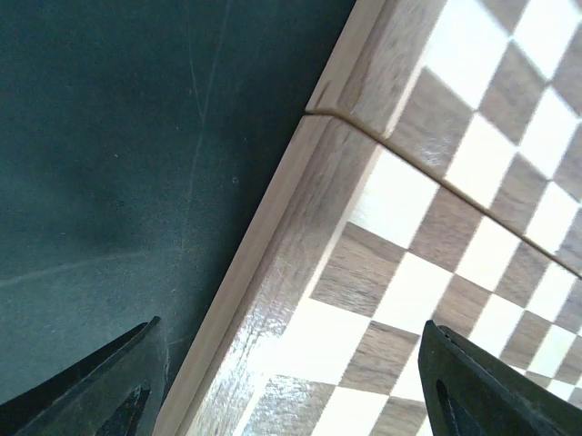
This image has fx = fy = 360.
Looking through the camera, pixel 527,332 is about eighteen centimetres away.
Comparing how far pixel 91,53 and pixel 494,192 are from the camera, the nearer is pixel 91,53.
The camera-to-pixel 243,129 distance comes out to twelve centimetres.
